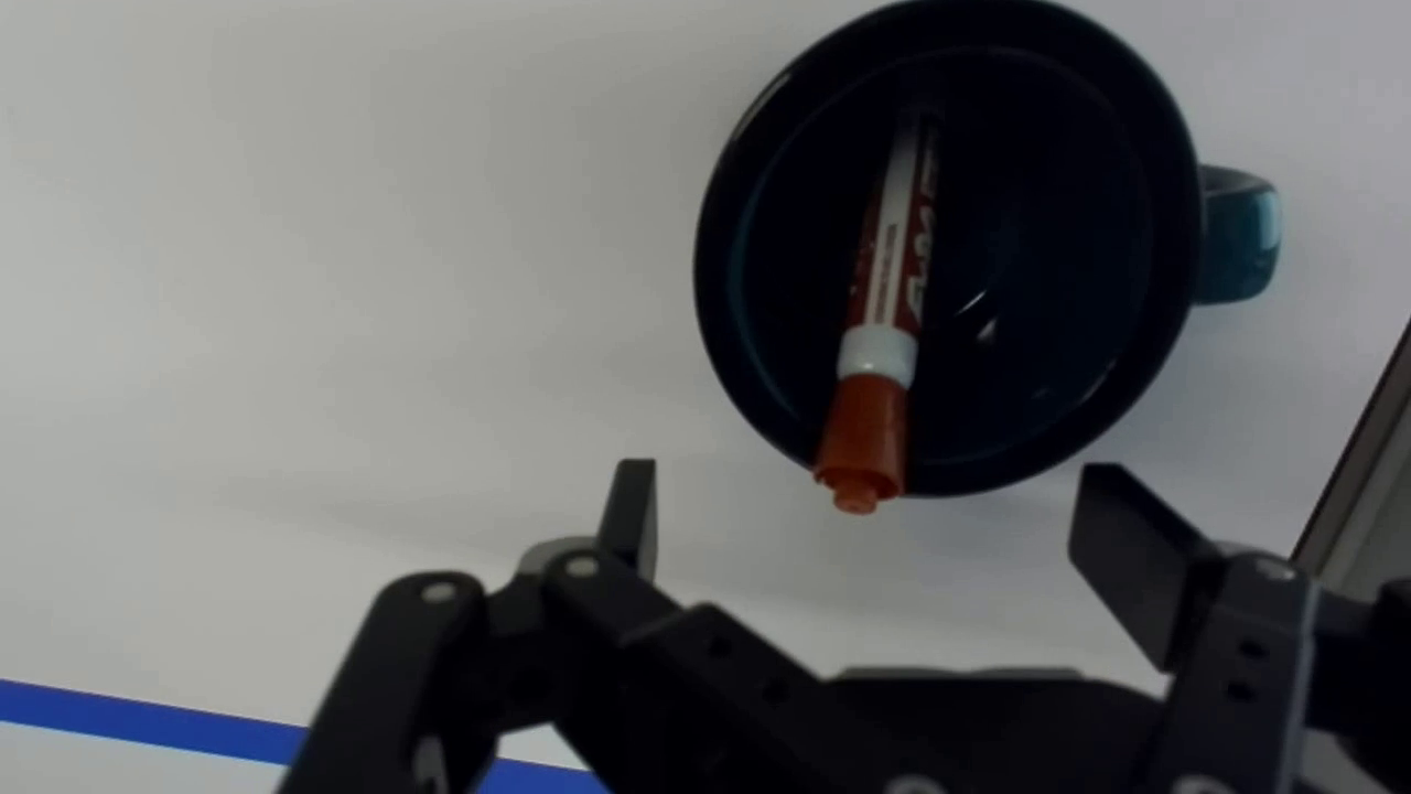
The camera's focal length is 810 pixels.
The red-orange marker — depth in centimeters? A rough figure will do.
18 centimetres
